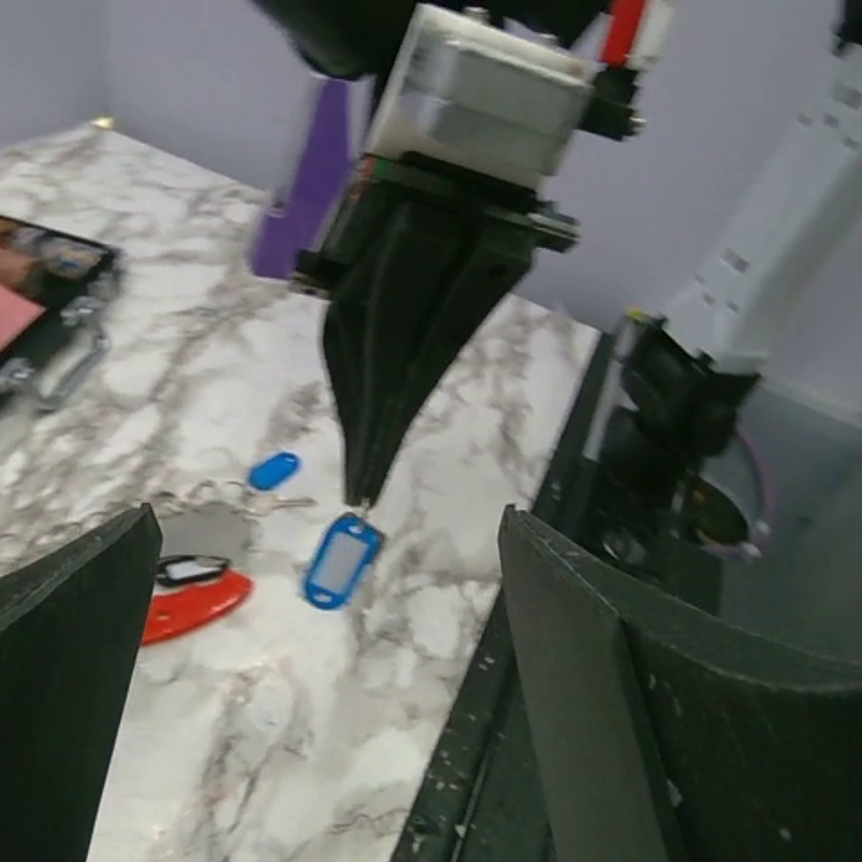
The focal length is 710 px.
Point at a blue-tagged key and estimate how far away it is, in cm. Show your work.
Location: (349, 546)
Edge pixels: (317, 547), (362, 577)
Apparent size = √((362 − 317)² + (577 − 547)²) = 54 px
Real size ≈ 2.3 cm
Distance = focal length × real size / apparent size = 710 × 2.3 / 54 = 30.2 cm
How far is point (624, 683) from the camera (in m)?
0.08
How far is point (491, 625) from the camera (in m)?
0.47
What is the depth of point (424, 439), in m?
0.59
